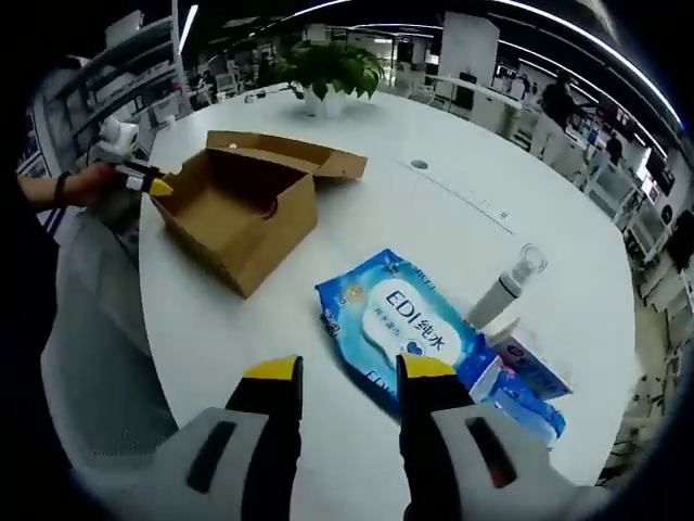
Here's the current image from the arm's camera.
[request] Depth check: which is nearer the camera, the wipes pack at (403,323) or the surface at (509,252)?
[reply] The wipes pack at (403,323).
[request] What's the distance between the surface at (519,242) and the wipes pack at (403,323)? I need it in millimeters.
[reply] ~290 millimeters.
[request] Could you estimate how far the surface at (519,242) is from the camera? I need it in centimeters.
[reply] ~32.1 centimeters.
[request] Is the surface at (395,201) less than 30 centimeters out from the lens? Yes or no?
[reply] No.
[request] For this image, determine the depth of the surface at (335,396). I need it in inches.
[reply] ~7.7 inches.
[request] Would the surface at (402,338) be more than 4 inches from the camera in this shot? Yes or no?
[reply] Yes.
